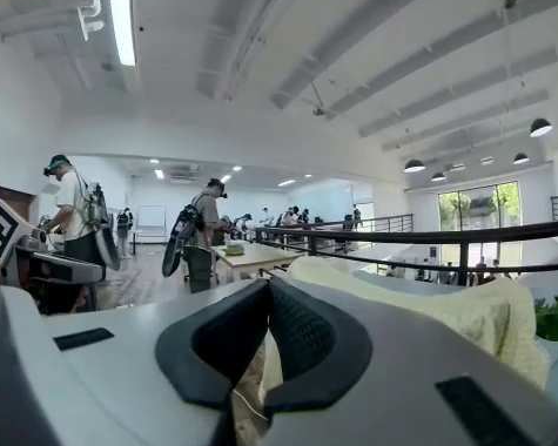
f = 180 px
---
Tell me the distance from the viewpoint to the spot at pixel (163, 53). The camera sees the spot at pixel (163, 53) at a depth of 4.9 ft.
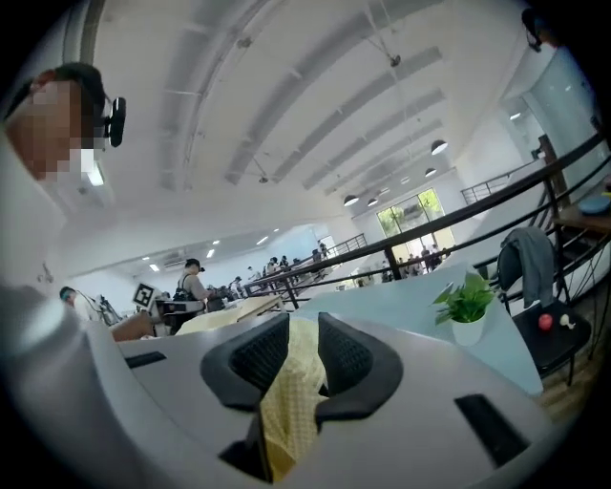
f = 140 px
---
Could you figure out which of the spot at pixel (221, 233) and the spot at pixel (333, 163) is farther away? Ranking the spot at pixel (221, 233) and the spot at pixel (333, 163) by depth, the farther comes out as the spot at pixel (333, 163).
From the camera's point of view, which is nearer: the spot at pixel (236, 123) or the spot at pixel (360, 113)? In the comparison between the spot at pixel (236, 123) and the spot at pixel (360, 113), the closer to the camera is the spot at pixel (236, 123).
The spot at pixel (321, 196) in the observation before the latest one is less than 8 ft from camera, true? no
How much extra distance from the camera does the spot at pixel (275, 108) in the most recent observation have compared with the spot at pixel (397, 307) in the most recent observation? The extra depth of the spot at pixel (275, 108) in the most recent observation over the spot at pixel (397, 307) in the most recent observation is 4.8 ft.
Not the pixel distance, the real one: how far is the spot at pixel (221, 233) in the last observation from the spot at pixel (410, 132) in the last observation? The distance of the spot at pixel (221, 233) in the last observation from the spot at pixel (410, 132) in the last observation is about 21.7 ft.
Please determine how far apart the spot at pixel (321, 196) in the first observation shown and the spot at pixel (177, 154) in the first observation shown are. A straight line from the spot at pixel (321, 196) in the first observation shown to the spot at pixel (177, 154) in the first observation shown would be 15.0 ft long.
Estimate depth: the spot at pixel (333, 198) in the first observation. From the lens, the spot at pixel (333, 198) in the first observation is about 18.7 ft away.
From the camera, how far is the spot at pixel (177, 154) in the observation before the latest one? Relative to the camera, the spot at pixel (177, 154) in the observation before the latest one sits at a depth of 8.3 ft.
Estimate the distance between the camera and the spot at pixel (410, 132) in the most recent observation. The camera sees the spot at pixel (410, 132) in the most recent observation at a depth of 11.6 ft.
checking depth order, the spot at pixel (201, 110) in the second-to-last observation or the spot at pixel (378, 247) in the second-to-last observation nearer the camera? In the depth comparison of the spot at pixel (201, 110) in the second-to-last observation and the spot at pixel (378, 247) in the second-to-last observation, the closer one is the spot at pixel (201, 110) in the second-to-last observation.
